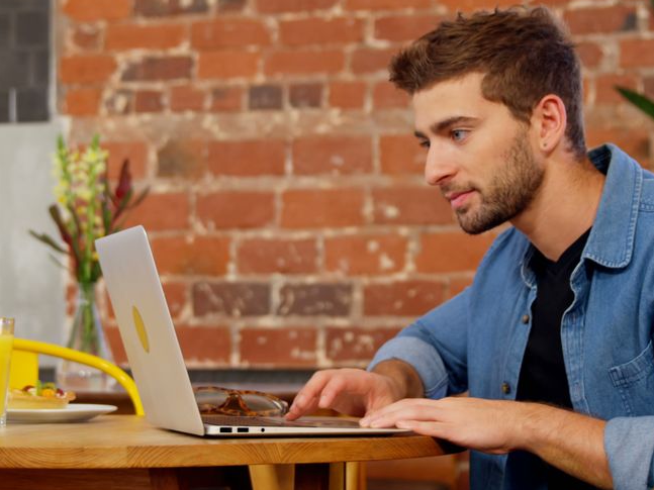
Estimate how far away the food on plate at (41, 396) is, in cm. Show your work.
Endpoints: (8, 396), (74, 396)
Physical size ≈ 9.5 cm
Apparent size = 74 - 8 = 66 px
Focal length ≈ 1210 px
Depth = focal length × physical size / apparent size = 1210 × 9.5 / 66 = 174.2 cm
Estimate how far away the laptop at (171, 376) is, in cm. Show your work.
Endpoints: (115, 232), (376, 436)
Physical size ≈ 38.2 cm
Apparent size = √((376 - 115)² + (436 - 232)²) = 331 px
Depth = focal length × physical size / apparent size = 1210 × 38.2 / 331 = 139.6 cm
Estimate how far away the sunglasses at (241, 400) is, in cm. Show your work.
Endpoints: (195, 399), (288, 404)
Physical size ≈ 12.0 cm
Apparent size = √((288 - 195)² + (404 - 399)²) = 93 px
Depth = focal length × physical size / apparent size = 1210 × 12.0 / 93 = 156.1 cm
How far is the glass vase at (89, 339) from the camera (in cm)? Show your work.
Endpoints: (78, 286), (97, 392)
Physical size ≈ 24.8 cm
Apparent size = √((97 - 78)² + (392 - 286)²) = 108 px
Depth = focal length × physical size / apparent size = 1210 × 24.8 / 108 = 277.9 cm
